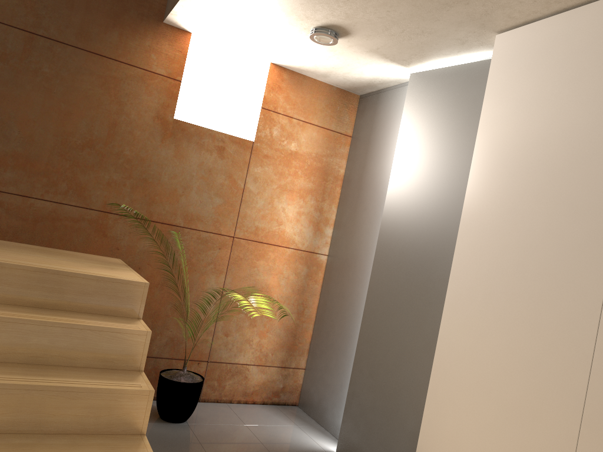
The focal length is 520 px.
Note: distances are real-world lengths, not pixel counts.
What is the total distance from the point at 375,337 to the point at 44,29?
2765 mm

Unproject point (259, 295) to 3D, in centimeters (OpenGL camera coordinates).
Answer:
(-32, -52, -392)

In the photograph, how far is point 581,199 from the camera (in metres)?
2.09

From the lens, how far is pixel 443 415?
250 centimetres

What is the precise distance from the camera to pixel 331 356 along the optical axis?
384cm

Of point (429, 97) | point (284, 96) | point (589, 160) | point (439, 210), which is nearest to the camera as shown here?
point (589, 160)

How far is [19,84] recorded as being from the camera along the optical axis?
123 inches

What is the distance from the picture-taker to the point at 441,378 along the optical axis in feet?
8.39

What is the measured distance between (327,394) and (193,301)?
118 cm

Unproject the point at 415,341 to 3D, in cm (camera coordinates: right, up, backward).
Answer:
(66, -66, -300)

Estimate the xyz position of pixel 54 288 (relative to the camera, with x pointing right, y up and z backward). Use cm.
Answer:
(-112, -28, -237)

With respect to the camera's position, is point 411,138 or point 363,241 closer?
point 411,138

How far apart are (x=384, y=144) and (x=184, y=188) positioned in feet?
4.76

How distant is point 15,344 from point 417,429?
6.77ft

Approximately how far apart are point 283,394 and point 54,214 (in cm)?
212

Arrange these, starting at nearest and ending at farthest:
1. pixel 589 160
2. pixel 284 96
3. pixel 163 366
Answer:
pixel 589 160
pixel 163 366
pixel 284 96

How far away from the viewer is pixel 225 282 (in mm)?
3791

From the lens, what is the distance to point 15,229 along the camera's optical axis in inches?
124

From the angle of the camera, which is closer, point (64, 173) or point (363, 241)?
point (64, 173)

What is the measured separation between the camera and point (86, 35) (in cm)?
328

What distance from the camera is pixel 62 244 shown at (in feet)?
10.8

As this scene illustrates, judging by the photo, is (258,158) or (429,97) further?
(258,158)

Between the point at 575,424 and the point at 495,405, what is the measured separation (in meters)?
0.37
